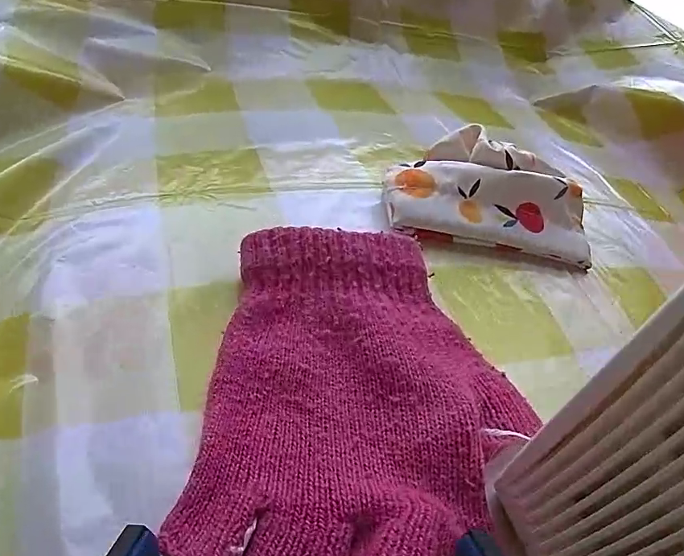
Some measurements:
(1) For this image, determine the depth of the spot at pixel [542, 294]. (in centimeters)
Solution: 23.1 centimeters
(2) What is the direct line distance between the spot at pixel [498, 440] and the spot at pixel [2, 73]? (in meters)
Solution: 0.310 meters
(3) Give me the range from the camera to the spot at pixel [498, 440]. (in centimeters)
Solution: 15.1 centimeters
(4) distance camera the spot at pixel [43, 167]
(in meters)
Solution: 0.230 meters
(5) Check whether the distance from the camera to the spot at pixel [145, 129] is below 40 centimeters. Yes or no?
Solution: yes
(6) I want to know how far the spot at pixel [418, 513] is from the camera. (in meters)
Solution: 0.123 meters
